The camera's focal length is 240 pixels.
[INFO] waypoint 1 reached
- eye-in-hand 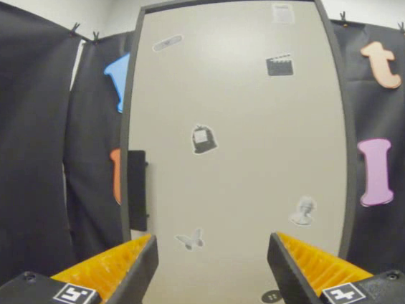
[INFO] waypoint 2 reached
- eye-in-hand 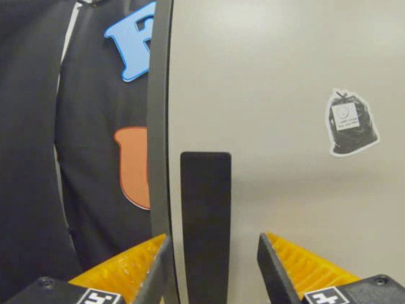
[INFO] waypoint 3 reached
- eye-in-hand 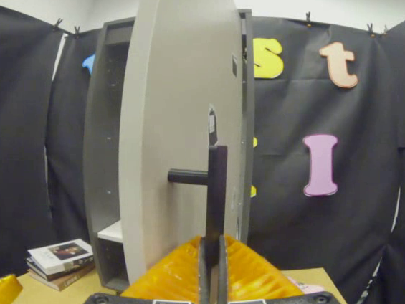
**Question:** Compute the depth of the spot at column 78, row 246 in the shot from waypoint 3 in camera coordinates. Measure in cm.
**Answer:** 80.6 cm

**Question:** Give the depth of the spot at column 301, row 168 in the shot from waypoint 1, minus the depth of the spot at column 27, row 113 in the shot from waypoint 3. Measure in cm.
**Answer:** -61.4 cm

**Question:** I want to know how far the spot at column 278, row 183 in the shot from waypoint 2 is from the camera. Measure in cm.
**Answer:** 15.9 cm

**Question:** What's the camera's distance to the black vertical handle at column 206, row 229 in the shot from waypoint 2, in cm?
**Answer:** 14.2 cm

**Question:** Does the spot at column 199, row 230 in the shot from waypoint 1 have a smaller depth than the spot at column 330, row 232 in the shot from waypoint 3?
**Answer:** yes

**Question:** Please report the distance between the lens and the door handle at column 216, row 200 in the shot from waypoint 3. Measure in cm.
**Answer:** 12.3 cm

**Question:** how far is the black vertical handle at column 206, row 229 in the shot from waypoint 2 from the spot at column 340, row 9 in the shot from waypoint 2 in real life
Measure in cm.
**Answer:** 22.7 cm

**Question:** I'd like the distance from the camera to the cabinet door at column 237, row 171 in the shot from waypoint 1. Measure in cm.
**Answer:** 34.9 cm

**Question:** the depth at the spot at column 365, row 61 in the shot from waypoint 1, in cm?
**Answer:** 79.5 cm

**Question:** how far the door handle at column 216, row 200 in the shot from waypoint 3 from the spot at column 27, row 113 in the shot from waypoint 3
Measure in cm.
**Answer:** 125.9 cm

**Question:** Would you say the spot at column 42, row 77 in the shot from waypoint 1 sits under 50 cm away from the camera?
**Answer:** no

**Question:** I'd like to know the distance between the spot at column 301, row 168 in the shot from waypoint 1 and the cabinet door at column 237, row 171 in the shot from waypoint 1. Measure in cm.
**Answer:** 9.8 cm

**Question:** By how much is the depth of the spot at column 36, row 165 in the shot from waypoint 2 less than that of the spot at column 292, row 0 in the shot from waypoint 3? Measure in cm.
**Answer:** 37.2 cm

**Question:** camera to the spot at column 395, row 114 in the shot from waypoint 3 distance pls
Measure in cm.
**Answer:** 82.9 cm

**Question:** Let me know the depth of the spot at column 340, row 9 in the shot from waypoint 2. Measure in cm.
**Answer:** 13.6 cm

